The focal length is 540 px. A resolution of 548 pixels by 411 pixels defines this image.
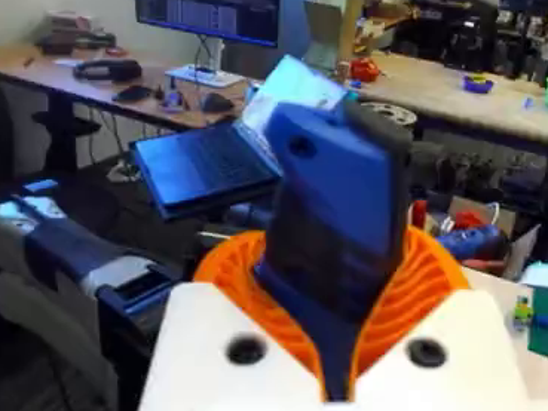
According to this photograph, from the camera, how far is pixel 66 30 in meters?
2.223

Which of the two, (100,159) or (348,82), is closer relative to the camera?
(348,82)

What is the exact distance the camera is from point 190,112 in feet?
5.467

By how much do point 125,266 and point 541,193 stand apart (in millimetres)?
2409

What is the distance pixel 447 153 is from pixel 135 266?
250.3 centimetres

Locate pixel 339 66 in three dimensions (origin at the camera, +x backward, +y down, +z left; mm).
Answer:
(-2205, -573, -269)

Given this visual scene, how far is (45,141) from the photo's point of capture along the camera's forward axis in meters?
2.442

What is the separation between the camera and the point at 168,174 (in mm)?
1076

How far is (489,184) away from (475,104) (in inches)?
27.47

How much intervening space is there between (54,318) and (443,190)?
2429 mm

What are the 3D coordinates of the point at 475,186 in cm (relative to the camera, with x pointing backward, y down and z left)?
(-261.8, -9.5, -100.0)

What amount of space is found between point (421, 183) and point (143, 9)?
149.5 centimetres

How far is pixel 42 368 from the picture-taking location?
1736mm

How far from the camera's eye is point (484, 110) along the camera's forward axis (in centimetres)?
202.5

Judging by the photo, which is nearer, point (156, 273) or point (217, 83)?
point (156, 273)

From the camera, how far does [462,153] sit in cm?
279.4

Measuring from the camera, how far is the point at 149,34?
2823mm

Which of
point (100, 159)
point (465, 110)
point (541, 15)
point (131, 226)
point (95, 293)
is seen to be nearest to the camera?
point (95, 293)

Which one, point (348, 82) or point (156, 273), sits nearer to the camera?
point (156, 273)

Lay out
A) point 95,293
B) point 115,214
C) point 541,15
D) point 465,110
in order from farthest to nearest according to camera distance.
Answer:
point 541,15 → point 465,110 → point 115,214 → point 95,293

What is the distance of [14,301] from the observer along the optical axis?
1.742ft

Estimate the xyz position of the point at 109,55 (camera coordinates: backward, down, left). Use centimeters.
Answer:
(-216.2, -58.3, 63.5)

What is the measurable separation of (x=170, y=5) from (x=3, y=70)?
0.587m
